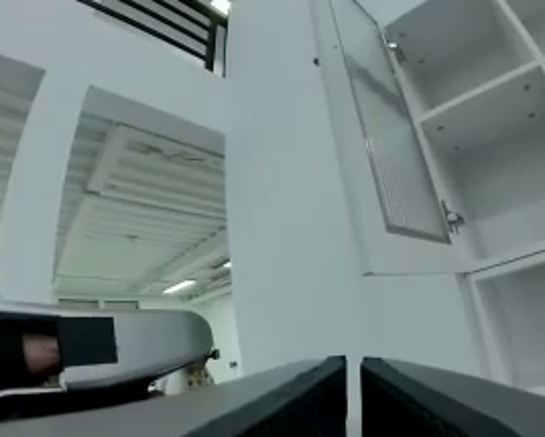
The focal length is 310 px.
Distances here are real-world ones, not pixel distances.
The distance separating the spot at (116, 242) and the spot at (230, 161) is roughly 311 centimetres.
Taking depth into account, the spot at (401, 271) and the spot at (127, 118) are 182 centimetres apart.
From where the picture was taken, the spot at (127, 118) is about 171 centimetres away.
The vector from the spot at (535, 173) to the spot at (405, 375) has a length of 74 centimetres.
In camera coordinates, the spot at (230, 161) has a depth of 175 centimetres.
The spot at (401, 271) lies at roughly 31 centimetres from the camera.
